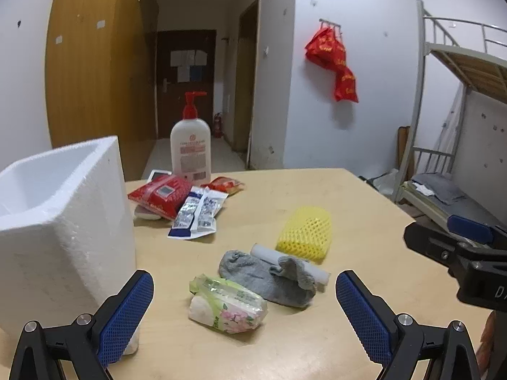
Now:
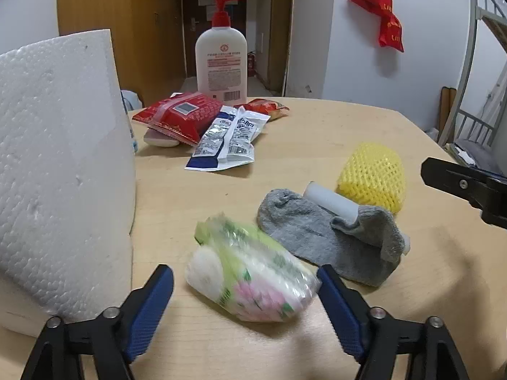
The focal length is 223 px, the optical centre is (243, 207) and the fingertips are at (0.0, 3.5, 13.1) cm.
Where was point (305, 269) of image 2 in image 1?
[256, 296]
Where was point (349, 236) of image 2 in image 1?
[281, 277]
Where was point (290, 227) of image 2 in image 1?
[240, 274]
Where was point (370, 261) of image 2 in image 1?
[299, 291]
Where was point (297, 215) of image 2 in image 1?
[245, 266]
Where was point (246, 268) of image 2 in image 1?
[223, 302]
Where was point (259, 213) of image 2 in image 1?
[219, 267]
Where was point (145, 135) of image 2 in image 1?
[135, 210]
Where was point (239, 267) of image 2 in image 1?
[219, 302]
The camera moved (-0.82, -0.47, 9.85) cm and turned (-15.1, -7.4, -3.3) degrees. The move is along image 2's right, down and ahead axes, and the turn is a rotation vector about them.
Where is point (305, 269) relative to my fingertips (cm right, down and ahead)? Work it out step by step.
Match in image 1: (256, 296)
Lens distortion: too large to triangulate
Depth by eye: about 11.3 cm
Right of the camera: about 3.3 cm
Down from the camera: about 3.3 cm
Offset = (right, down, depth) - fingertips = (3.3, 3.3, 11.3) - (0.0, 3.5, 13.1) = (3.3, -0.2, -1.8) cm
Between the fingers? maybe
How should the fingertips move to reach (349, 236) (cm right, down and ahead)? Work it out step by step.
Match in image 1: (281, 277)
Lens distortion: too large to triangulate
Depth by eye: about 16.8 cm
Right of the camera: about 8.7 cm
Down from the camera: about 2.4 cm
Offset = (right, down, depth) - fingertips = (8.7, 2.4, 16.8) - (0.0, 3.5, 13.1) = (8.7, -1.1, 3.7) cm
Between the fingers? no
